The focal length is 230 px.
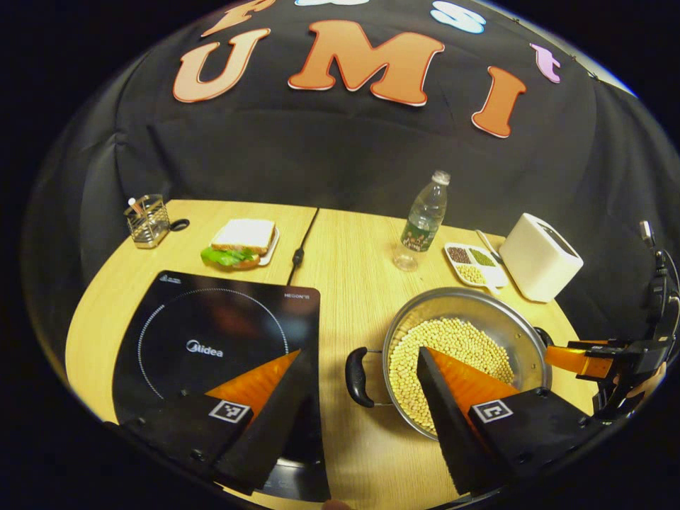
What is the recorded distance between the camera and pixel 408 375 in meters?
0.224

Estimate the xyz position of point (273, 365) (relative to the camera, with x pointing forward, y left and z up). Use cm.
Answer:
(11.8, 4.2, -7.5)

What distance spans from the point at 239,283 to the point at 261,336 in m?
0.105

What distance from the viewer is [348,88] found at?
1.329 feet

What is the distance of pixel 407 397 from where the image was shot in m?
0.197

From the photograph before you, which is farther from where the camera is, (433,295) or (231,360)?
(433,295)

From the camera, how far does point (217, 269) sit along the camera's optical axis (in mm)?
383

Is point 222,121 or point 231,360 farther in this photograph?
point 222,121

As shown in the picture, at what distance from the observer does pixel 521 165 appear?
0.532 meters

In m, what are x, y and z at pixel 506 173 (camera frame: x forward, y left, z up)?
(0.561, -0.544, 0.315)

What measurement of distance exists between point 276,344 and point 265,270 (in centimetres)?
18.9

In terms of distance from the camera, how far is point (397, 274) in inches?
17.60

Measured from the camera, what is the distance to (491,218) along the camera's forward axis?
2.272ft

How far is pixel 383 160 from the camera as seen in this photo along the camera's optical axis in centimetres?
55.1

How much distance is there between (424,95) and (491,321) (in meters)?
0.589

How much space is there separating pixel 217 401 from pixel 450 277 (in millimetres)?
499

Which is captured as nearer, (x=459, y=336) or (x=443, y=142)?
(x=459, y=336)
